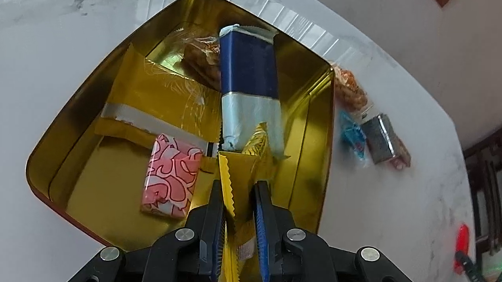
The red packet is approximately 3.1 cm in width.
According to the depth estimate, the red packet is 14.7 cm from the camera.
